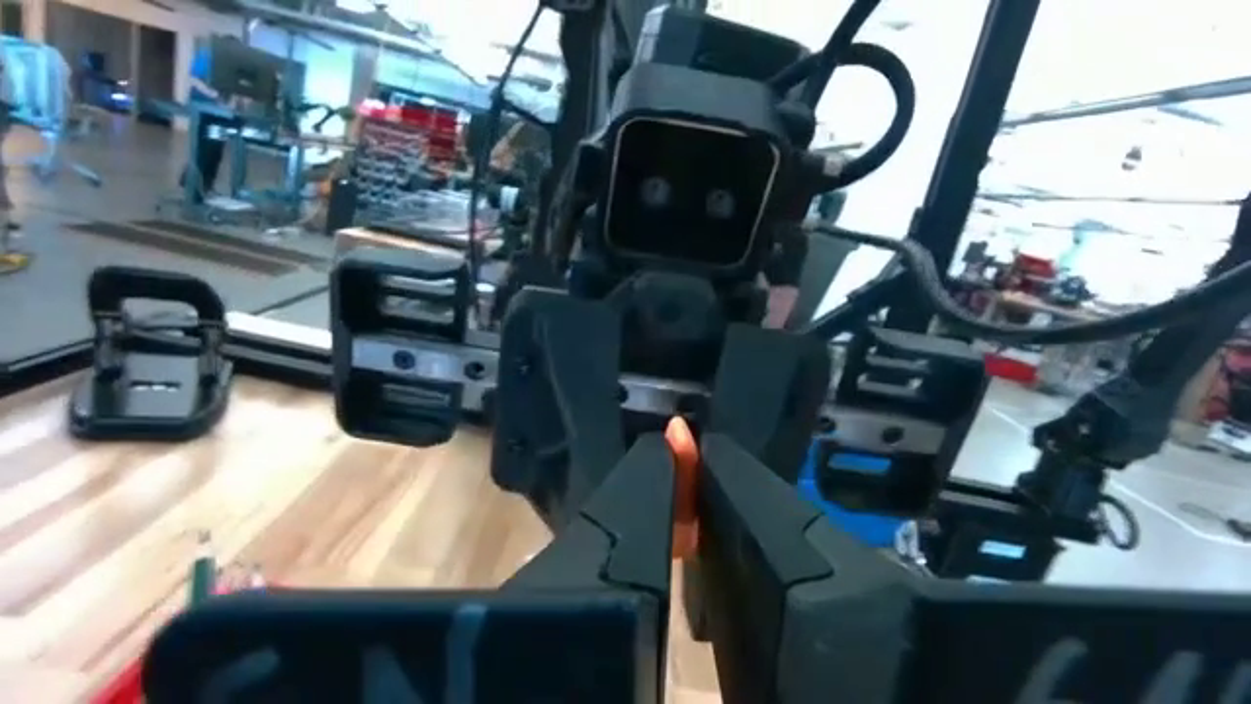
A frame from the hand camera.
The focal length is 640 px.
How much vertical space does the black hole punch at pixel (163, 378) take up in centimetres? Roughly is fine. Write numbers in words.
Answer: Ten centimetres.
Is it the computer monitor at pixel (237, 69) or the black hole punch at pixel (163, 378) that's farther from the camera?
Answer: The computer monitor.
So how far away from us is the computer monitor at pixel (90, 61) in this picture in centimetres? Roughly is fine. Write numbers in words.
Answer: Four hundred fifty-two centimetres.
